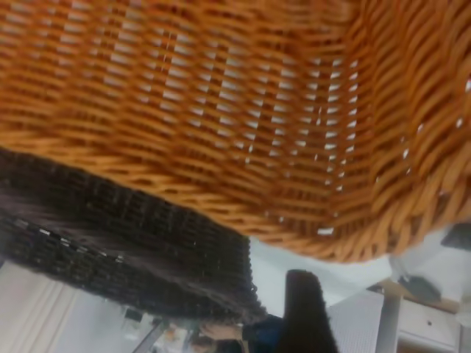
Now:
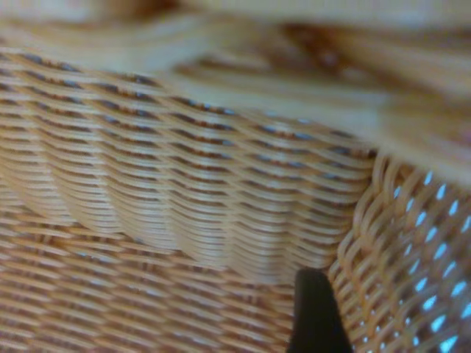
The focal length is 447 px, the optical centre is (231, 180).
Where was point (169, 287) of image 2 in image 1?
[197, 32]
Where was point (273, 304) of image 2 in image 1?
[300, 50]
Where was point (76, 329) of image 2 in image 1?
[110, 68]
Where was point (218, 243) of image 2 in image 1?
out of view
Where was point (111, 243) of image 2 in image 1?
out of view
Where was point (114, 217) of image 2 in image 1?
out of view
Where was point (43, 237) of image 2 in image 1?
out of view
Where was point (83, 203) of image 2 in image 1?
out of view
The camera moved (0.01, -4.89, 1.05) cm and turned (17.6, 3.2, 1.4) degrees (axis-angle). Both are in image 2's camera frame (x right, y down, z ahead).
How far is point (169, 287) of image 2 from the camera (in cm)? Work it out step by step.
Match in image 1: (197, 32)
Lens distortion: small
With the camera's turn undone = (197, 32) rotated by (-17.6, -3.2, -1.4) degrees = (172, 175)
Parallax in y = 175 - 287 = -112 px
Pixels from centre = 175 - 180 = -5 px
Depth = (focal length * move down - pixels from centre * move ahead) / parallax = (447 * (-4.89) - (-5) * 1.05) / (-112) = (-2185.83 - (-5.25)) / (-112) = -2180.58 / (-112) = 19.5 cm
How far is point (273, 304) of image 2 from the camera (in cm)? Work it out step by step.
Match in image 1: (300, 50)
Lens distortion: small
With the camera's turn undone = (300, 50) rotated by (-17.6, -3.2, -1.4) degrees = (271, 190)
Parallax in y = 190 - 304 = -114 px
Pixels from centre = 190 - 180 = 10 px
Depth = (focal length * move down - pixels from centre * move ahead) / parallax = (447 * (-4.89) - 10 * 1.05) / (-114) = (-2185.83 - 10.5) / (-114) = -2196.33 / (-114) = 19.3 cm
